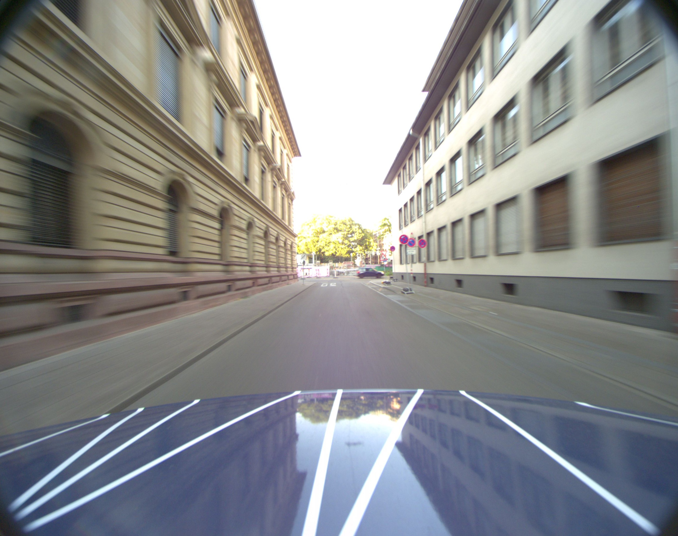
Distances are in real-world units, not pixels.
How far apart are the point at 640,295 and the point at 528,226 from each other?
3449mm

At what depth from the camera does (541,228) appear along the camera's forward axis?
7.46m

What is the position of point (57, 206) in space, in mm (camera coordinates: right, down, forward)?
(-5958, -1339, 5014)

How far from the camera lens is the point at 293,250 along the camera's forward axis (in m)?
28.1

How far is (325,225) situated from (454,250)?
5926 centimetres

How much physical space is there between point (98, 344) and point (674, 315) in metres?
11.2

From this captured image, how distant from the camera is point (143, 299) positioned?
6.08 meters

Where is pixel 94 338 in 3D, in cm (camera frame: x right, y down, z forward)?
(-494, 136, 479)

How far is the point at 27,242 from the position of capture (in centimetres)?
441

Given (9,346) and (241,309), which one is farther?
(241,309)

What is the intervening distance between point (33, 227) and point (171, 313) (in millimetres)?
3394

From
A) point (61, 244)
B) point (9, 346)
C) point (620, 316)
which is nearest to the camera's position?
point (9, 346)

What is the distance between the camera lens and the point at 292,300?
44.0 feet

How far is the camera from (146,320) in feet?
20.0

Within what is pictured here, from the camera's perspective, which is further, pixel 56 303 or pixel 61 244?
pixel 61 244

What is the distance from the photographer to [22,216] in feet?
14.4

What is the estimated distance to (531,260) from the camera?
7.67 m

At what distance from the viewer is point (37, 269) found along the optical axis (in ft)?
14.3

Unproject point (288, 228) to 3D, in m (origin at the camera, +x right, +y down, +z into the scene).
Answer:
(-5.24, -4.29, 24.07)

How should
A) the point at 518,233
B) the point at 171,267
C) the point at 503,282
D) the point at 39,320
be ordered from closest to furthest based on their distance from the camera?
1. the point at 39,320
2. the point at 171,267
3. the point at 518,233
4. the point at 503,282

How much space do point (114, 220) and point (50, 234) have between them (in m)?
1.19

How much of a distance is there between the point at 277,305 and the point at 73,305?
281 inches
